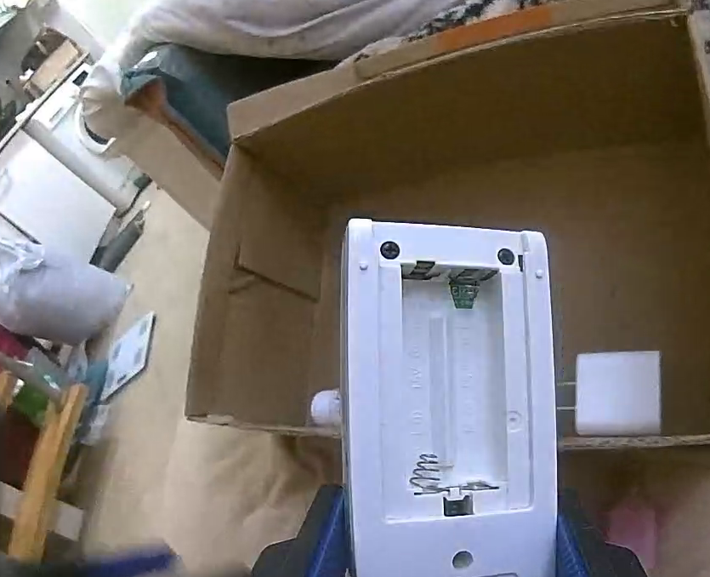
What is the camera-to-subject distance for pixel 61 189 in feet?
8.106

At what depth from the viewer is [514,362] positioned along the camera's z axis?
0.104 m

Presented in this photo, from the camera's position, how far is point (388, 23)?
57.5 centimetres

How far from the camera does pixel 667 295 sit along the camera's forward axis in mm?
235

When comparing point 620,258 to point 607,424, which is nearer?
point 607,424

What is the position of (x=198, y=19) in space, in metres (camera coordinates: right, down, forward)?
(-0.199, -0.326, 0.556)

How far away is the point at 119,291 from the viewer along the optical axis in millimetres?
1997

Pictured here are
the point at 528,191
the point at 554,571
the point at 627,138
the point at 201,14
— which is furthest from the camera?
the point at 201,14

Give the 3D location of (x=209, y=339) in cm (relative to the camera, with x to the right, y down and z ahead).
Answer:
(-8.7, 2.8, 30.4)

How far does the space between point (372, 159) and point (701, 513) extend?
28.3cm

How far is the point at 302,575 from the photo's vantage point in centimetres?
8.0

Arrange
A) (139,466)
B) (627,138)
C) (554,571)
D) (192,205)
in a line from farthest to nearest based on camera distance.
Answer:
(139,466), (192,205), (627,138), (554,571)

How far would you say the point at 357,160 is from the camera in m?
0.343

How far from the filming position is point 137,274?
207.3 centimetres

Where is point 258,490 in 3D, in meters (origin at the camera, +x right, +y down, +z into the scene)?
(-0.071, 0.136, 0.340)

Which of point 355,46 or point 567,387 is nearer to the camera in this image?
point 567,387

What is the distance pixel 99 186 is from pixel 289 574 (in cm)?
301.9

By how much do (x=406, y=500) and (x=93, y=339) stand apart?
2.190 metres

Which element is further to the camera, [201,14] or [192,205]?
[192,205]

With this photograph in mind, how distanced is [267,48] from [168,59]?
123mm

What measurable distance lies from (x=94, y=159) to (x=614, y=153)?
292.0cm

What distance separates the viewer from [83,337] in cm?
194.1

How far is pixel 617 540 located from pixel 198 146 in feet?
2.067
